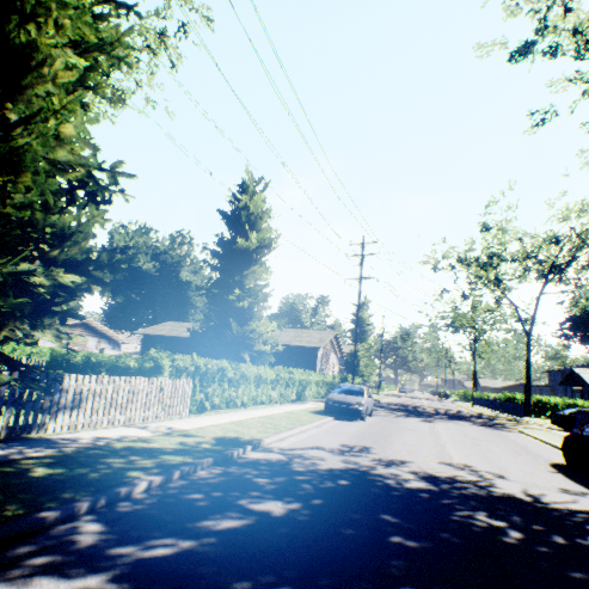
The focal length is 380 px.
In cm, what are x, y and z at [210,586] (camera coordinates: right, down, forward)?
(-70, 244, 297)

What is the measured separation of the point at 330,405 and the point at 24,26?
16.3 meters

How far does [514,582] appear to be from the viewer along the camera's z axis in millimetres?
3808

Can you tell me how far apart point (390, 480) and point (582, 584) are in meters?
3.54

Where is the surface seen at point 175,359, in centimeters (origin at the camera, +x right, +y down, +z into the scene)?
(-392, 213, 1199)

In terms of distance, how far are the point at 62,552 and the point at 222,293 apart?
29393 mm

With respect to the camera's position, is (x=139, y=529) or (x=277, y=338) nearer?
(x=139, y=529)

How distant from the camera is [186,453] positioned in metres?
6.97

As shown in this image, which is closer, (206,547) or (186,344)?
(206,547)

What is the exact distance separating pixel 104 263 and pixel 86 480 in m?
3.62

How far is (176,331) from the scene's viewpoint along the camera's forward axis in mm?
41000

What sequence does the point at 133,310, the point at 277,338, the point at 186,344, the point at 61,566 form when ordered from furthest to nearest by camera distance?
the point at 133,310 > the point at 186,344 > the point at 277,338 > the point at 61,566

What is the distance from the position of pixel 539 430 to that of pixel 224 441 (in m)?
22.2

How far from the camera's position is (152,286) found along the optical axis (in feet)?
183

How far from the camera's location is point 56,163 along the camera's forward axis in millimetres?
6600

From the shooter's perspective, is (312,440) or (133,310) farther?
(133,310)

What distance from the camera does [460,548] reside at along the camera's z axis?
4.45 m

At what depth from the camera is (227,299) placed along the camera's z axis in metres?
32.7

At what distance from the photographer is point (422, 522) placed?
204 inches

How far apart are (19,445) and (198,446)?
128 inches

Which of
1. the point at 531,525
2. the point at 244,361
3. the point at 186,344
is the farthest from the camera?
the point at 186,344

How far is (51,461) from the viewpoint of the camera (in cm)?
535

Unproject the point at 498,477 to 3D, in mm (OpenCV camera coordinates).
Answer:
(4599, 4197, 8877)
